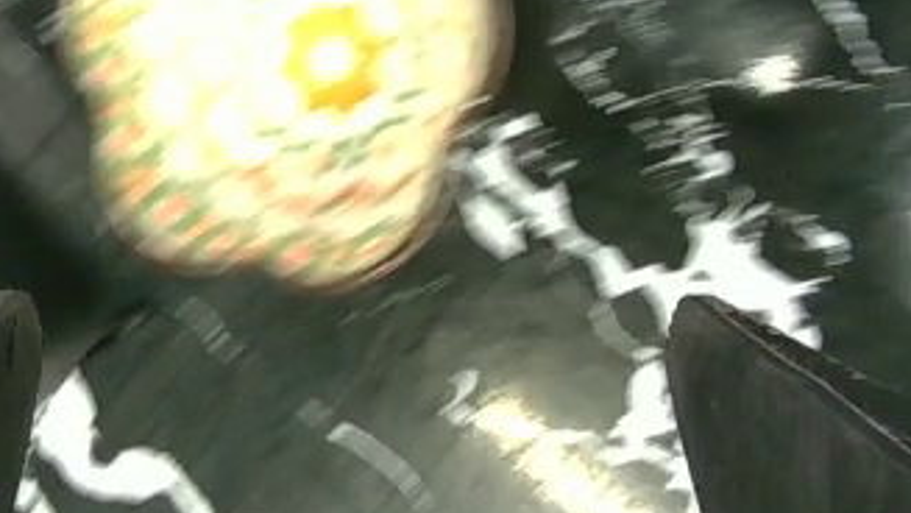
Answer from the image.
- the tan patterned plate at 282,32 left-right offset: left 2 cm
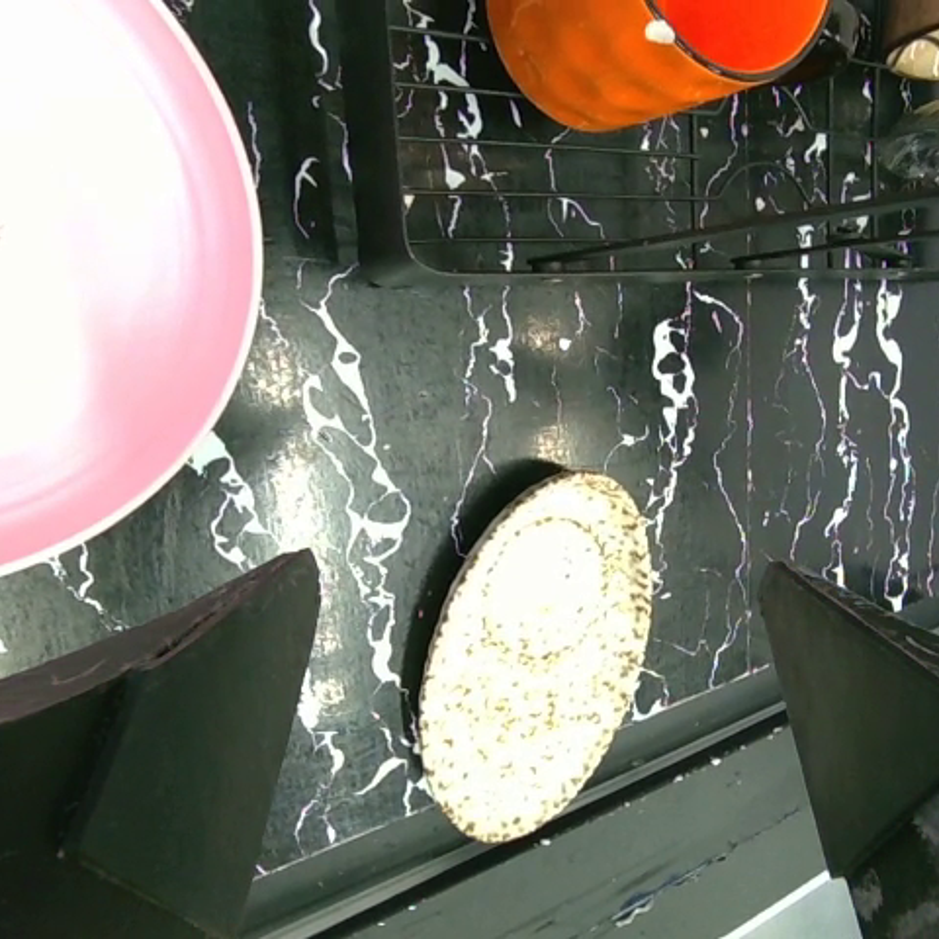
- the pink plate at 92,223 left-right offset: left 14 cm
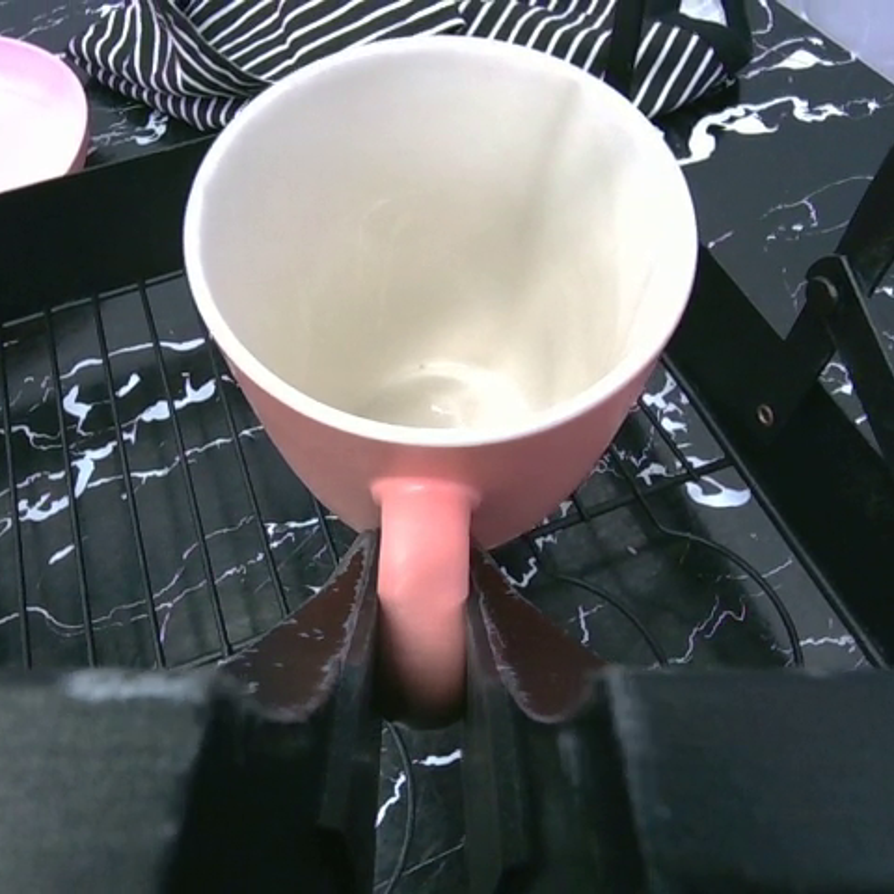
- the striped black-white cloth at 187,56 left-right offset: left 10 cm
